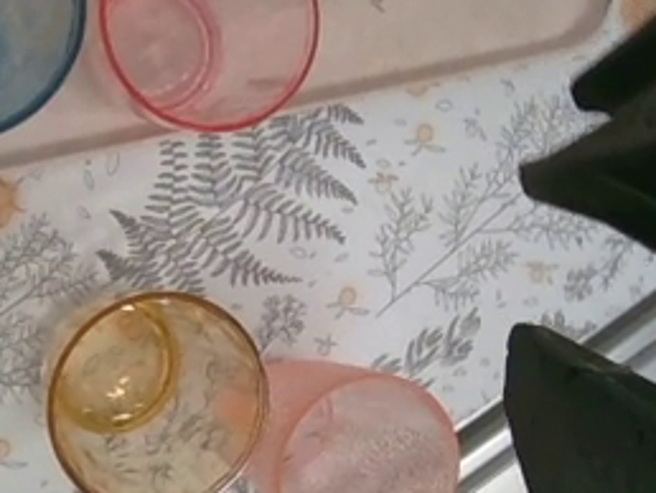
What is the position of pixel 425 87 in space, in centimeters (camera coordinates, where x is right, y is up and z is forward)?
(4.7, 7.8, 49.9)

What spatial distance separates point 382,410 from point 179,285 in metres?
0.118

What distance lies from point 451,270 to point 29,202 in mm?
213

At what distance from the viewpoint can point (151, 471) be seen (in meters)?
0.400

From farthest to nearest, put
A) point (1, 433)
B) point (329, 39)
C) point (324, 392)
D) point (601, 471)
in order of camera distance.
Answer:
1. point (329, 39)
2. point (1, 433)
3. point (324, 392)
4. point (601, 471)

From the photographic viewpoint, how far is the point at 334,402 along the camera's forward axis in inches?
15.05

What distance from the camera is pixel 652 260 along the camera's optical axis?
0.563m

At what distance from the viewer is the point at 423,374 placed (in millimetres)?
509

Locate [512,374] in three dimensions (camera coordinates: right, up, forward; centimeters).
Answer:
(2.6, -1.9, 15.1)

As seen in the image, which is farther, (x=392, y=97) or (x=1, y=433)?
(x=392, y=97)

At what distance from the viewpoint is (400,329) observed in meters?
0.503

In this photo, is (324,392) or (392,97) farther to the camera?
(392,97)

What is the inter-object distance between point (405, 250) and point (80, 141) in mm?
170

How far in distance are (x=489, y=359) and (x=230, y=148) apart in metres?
0.175

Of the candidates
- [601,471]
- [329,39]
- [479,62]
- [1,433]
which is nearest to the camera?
[601,471]

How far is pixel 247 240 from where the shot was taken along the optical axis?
46.6 cm

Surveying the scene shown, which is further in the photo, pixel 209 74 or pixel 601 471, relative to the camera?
pixel 209 74

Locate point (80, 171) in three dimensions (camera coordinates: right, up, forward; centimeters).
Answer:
(-11.0, 3.3, 43.1)

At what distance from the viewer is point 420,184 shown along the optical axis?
1.647ft

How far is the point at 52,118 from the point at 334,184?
13.9 centimetres

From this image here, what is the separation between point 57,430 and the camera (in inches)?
13.61

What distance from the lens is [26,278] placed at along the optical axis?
0.425 meters

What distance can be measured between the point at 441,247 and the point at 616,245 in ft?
0.346
